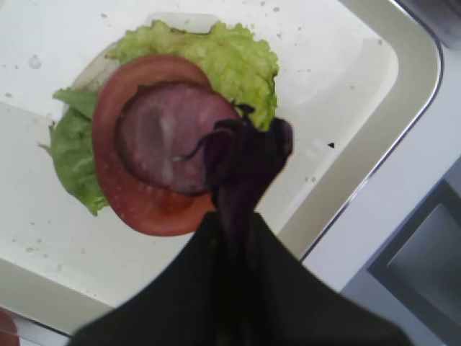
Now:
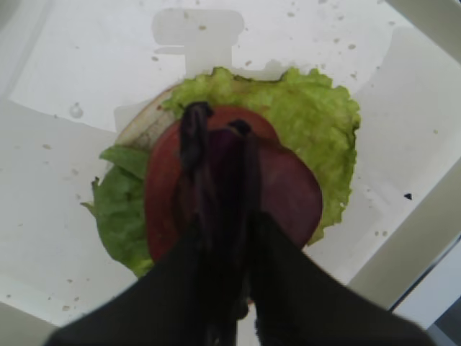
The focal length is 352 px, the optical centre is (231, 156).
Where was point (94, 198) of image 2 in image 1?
[51, 140]
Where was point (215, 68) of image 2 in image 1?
[153, 21]
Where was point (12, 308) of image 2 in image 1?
out of view
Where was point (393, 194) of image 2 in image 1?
[318, 144]
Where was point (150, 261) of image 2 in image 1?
[102, 197]
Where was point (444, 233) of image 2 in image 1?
[358, 173]
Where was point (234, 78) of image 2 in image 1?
[171, 30]
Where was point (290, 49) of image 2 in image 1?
[223, 10]
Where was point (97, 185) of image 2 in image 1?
[53, 128]
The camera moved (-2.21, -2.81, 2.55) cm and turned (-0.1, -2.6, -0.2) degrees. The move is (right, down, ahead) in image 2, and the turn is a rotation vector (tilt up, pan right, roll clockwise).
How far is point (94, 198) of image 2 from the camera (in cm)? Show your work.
In image 1: (51, 140)
Lens distortion: small
With the camera's turn undone = (51, 140) rotated by (0.1, 2.6, 0.2) degrees = (71, 139)
Shift in y = 139 − 198 = -59 px
Pixels from centre = 139 − 156 = -17 px
Depth = (focal length × move down − pixels from centre × move ahead) ÷ shift = (352 × (-2.81) − (-17) × 2.55) ÷ (-59) = (-989.12 − (-43.35)) ÷ (-59) = -945.77 ÷ (-59) = 16.0 cm
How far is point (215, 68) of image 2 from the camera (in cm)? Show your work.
In image 1: (153, 21)
Lens distortion: small
With the camera's turn undone = (153, 21) rotated by (0.1, 2.6, 0.2) degrees = (170, 21)
Shift in y = 21 − 68 = -47 px
Pixels from centre = 21 − 156 = -135 px
Depth = (focal length × move down − pixels from centre × move ahead) ÷ shift = (352 × (-2.81) − (-135) × 2.55) ÷ (-47) = (-989.12 − (-344.25)) ÷ (-47) = -644.87 ÷ (-47) = 13.7 cm
